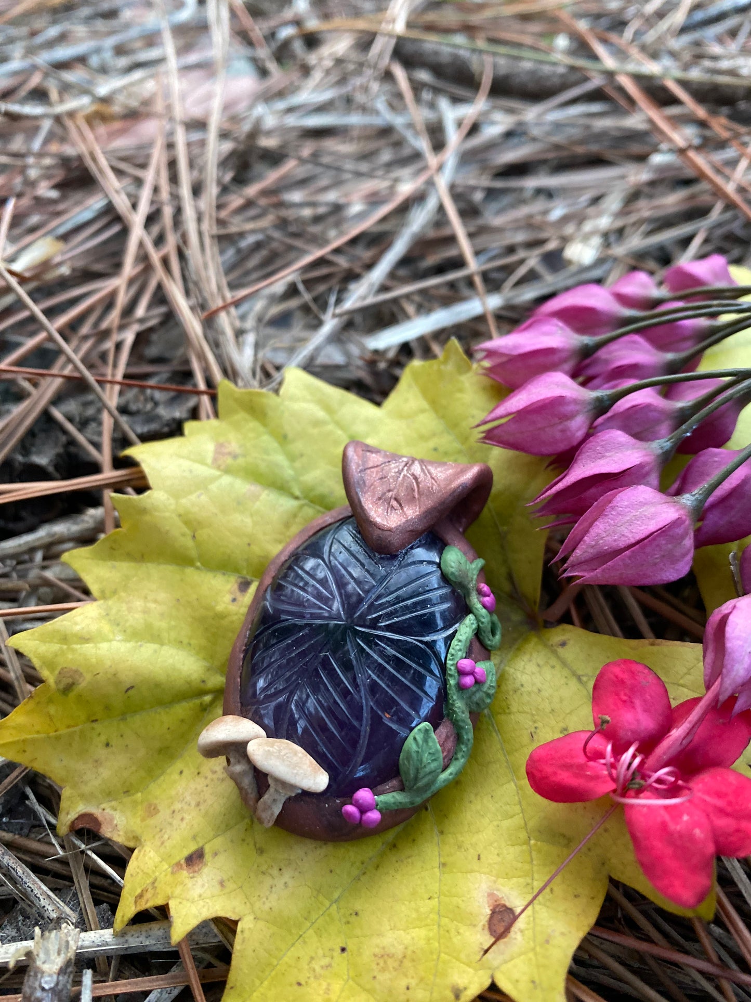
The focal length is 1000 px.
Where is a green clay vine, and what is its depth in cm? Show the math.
Position in the image: (458, 699)
Opposite edges: (418, 805), (484, 562)
Span in pixels = sqrt((484 - 418)^2 + (805 - 562)^2) = 252 px
True span: about 2.9 cm
Distance = focal length * true span / span in pixels = 1000 * 2.9 / 252 = 11.5 cm
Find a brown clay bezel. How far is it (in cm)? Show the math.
Position in the image: (323, 806)
Opposite edges: (326, 838), (346, 505)
Span in pixels = sqrt((346 - 326)^2 + (838 - 505)^2) = 334 px
True span: about 3.8 cm
Distance = focal length * true span / span in pixels = 1000 * 3.8 / 334 = 11.4 cm
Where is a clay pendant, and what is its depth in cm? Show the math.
Position in the image: (365, 655)
Opposite edges: (295, 833), (434, 463)
Span in pixels = sqrt((434 - 295)^2 + (833 - 463)^2) = 395 px
True span: about 4.6 cm
Distance = focal length * true span / span in pixels = 1000 * 4.6 / 395 = 11.6 cm
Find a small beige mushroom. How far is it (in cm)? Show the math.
Position in the image: (234, 752)
Opposite edges: (220, 716), (254, 811)
Span in pixels = sqrt((254 - 220)^2 + (811 - 716)^2) = 101 px
True span: about 1.1 cm
Distance = focal length * true span / span in pixels = 1000 * 1.1 / 101 = 10.9 cm
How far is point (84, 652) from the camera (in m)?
0.12
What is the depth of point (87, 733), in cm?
12.2
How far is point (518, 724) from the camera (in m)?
0.12
